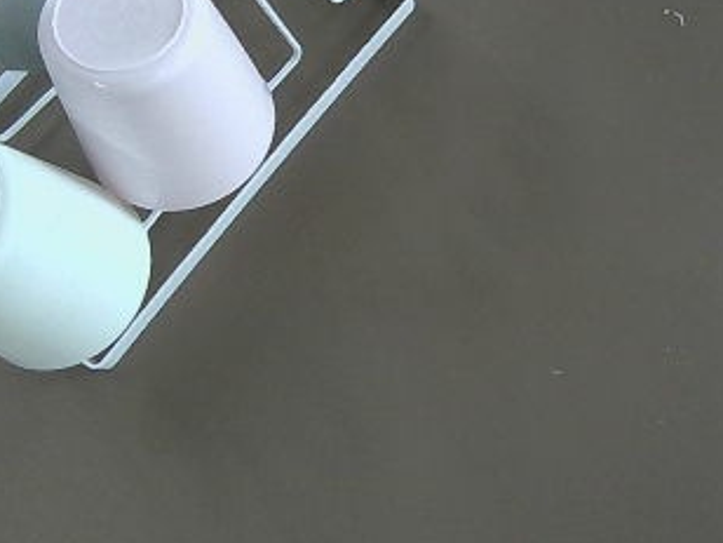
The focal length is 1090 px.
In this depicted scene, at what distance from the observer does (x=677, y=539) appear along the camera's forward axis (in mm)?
473

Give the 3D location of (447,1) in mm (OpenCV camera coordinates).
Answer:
(41, -131, 519)

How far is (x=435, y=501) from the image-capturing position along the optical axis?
1.606 ft

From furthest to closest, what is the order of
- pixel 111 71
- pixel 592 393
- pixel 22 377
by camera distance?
pixel 22 377, pixel 592 393, pixel 111 71

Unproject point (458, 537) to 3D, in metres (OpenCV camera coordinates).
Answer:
(0.043, 0.115, 0.486)

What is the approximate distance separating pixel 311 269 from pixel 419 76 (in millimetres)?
104

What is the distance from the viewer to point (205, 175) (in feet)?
1.362

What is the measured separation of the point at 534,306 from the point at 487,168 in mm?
68

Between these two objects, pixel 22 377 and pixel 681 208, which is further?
pixel 22 377

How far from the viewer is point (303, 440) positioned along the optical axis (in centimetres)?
50.2

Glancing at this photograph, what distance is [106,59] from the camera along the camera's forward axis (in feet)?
1.189

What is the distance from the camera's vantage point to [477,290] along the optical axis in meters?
0.499

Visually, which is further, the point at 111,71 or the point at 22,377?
the point at 22,377

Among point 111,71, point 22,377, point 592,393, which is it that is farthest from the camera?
point 22,377

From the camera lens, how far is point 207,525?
0.502 meters

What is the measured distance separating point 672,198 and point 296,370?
0.619 feet

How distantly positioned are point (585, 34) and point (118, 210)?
233 millimetres

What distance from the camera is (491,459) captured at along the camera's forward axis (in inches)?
19.23

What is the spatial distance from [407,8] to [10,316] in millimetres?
237

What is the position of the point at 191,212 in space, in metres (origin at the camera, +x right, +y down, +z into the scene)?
(-0.079, -0.028, 0.522)

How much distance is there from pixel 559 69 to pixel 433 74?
61 mm

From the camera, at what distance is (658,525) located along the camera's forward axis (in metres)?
0.475
